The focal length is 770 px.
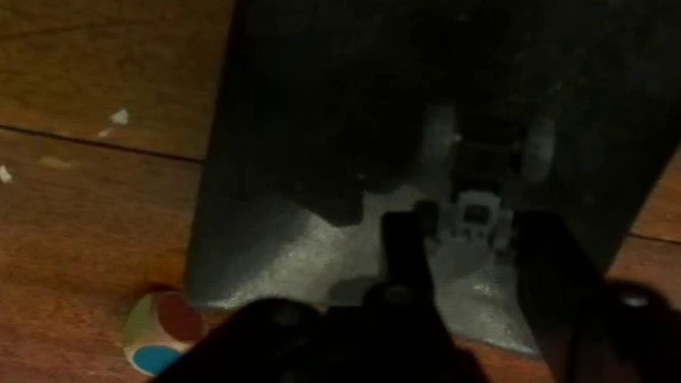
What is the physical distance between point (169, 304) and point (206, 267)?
0.059 meters

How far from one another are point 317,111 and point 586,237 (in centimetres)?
7.1

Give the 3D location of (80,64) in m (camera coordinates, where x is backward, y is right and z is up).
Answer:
(-0.179, -0.061, 0.030)

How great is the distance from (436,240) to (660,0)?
0.213ft

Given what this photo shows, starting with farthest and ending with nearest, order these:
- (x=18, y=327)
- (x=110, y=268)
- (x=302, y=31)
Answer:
(x=18, y=327) > (x=110, y=268) > (x=302, y=31)

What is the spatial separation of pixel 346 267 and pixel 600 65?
7.4 centimetres

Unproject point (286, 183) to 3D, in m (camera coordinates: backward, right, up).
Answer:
(-0.173, -0.012, 0.002)

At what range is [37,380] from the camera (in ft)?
0.902

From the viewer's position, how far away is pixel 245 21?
15.1 centimetres

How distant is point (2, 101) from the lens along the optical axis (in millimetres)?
187

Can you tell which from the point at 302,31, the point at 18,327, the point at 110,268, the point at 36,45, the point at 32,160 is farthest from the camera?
the point at 18,327

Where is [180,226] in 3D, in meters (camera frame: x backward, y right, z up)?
(-0.218, -0.046, -0.010)

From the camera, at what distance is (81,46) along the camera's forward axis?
0.576 feet

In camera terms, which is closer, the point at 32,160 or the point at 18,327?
the point at 32,160

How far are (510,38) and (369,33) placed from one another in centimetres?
2.9

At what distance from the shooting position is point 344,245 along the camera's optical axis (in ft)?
0.605

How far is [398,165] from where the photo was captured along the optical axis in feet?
0.557

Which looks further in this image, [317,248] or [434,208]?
[317,248]

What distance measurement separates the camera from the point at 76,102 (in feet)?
0.613

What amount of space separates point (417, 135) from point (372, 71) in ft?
0.058

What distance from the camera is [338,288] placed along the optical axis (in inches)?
7.56

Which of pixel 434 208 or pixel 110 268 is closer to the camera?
pixel 434 208

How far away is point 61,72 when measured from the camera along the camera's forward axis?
180 mm
